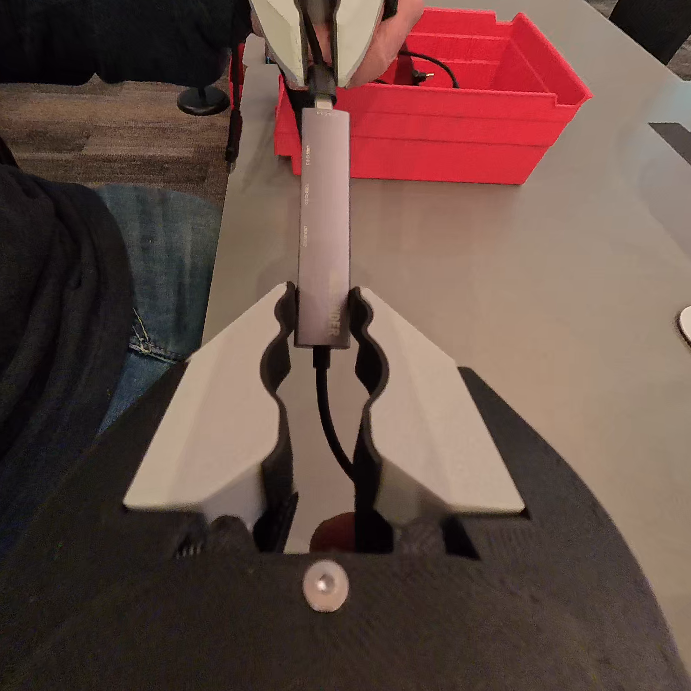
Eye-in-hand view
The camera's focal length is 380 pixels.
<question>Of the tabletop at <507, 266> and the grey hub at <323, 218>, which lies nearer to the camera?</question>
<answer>The grey hub.</answer>
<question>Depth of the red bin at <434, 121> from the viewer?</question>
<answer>0.356m.</answer>
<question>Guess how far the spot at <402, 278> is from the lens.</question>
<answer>0.345m.</answer>
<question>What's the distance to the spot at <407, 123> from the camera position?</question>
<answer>0.357m.</answer>
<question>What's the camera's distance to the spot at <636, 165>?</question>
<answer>0.483m.</answer>
